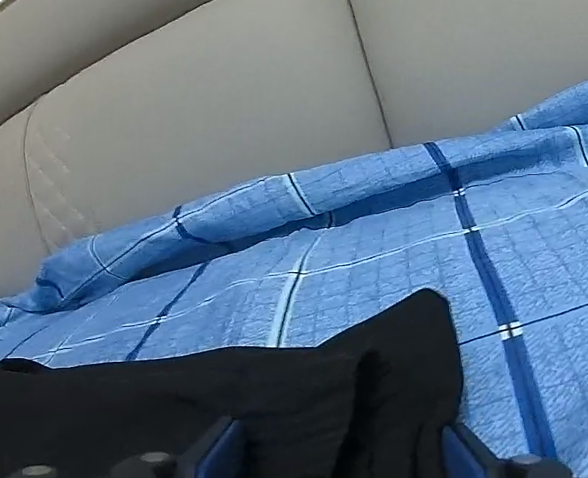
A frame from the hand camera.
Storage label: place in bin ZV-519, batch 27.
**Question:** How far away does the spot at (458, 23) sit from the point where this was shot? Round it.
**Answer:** 17 inches

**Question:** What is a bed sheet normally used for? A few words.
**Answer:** Covering a mattress

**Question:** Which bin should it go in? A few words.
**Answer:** Bin ZV-519

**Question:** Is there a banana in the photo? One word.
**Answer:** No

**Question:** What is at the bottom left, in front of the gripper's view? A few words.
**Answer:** A piece of black fabric

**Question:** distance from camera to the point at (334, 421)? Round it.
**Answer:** 6 inches

